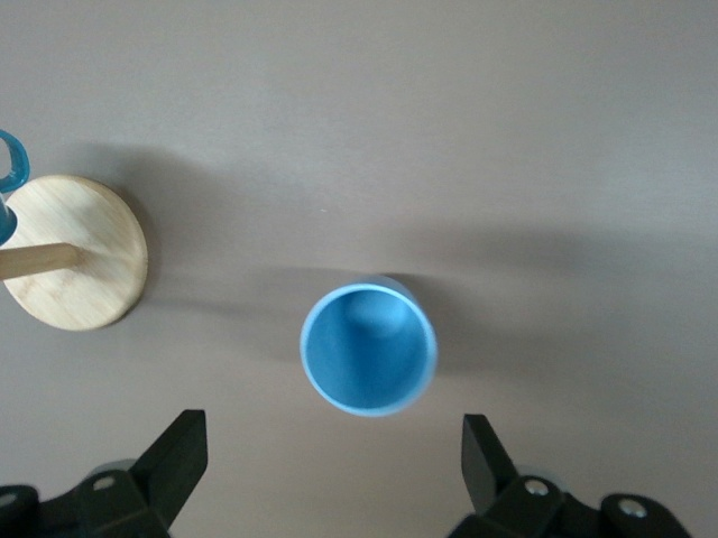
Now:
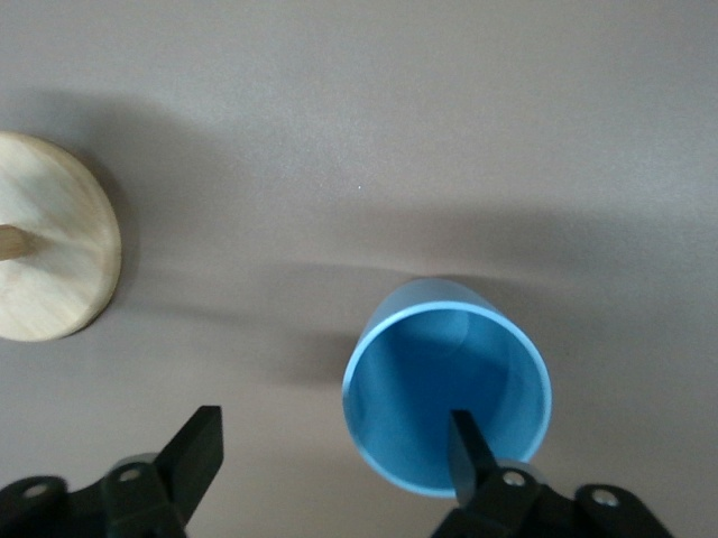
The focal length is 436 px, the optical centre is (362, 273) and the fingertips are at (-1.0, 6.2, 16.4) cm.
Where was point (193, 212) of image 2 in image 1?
[201, 231]
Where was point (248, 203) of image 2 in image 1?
[242, 223]
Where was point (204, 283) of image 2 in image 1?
[210, 283]
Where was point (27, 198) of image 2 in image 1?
[79, 223]
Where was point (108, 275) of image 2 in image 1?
[138, 278]
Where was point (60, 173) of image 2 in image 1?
[104, 204]
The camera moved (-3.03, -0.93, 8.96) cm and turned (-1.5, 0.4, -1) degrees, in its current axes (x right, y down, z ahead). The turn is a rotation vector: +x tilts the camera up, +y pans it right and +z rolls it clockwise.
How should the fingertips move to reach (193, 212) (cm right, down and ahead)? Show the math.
In image 1: (201, 231)
Lens distortion: small
With the camera's turn undone = (201, 231) rotated by (1.5, -0.4, 1) degrees = (198, 216)
Disparity in x = 198 - 193 = 5 px, too small to triangulate
Estimated depth: about 26.5 cm
Right of the camera = (x - centre x) * depth / focal length = (193 - 362) * 26.5 / 436 = -10.3 cm
Down from the camera = (y - centre y) * depth / focal length = (212 - 273) * 26.5 / 436 = -3.7 cm
Offset = (right, down, depth) - fingertips = (-10.3, -3.7, 26.5) - (-1.0, 6.2, 16.4) = (-9.3, -9.9, 10.1) cm
Is that point where the fingertips would close? no
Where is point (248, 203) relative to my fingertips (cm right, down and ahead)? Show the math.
In image 1: (242, 223)
Lens distortion: small
With the camera's turn undone = (242, 223) rotated by (1.5, -0.4, 1) degrees = (239, 209)
Disparity in x = 239 - 248 = -9 px, too small to triangulate
Estimated depth: about 26.1 cm
Right of the camera = (x - centre x) * depth / focal length = (248 - 362) * 26.1 / 436 = -6.8 cm
Down from the camera = (y - centre y) * depth / focal length = (203 - 273) * 26.1 / 436 = -4.2 cm
Offset = (right, down, depth) - fingertips = (-6.8, -4.2, 26.1) - (-1.0, 6.2, 16.4) = (-5.8, -10.4, 9.7) cm
Is that point where the fingertips would close? no
